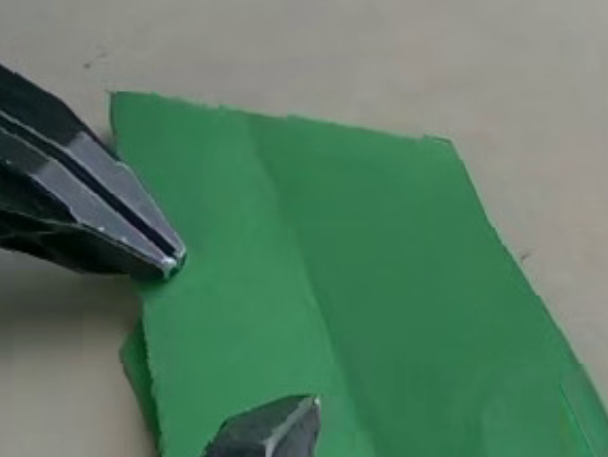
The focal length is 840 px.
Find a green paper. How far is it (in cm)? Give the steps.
Position in the image: (349, 277)
Edge pixels: (148, 401), (481, 211)
Size in pixels = sqrt((481 - 148)**2 + (401 - 211)**2) = 383 px
Physical size ~ 7.6 cm
Depth = focal length * physical size / size in pixels = 840 * 7.6 / 383 = 16.7 cm
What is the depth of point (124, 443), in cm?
15.5
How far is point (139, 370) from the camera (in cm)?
16.4
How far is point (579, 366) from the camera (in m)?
0.147
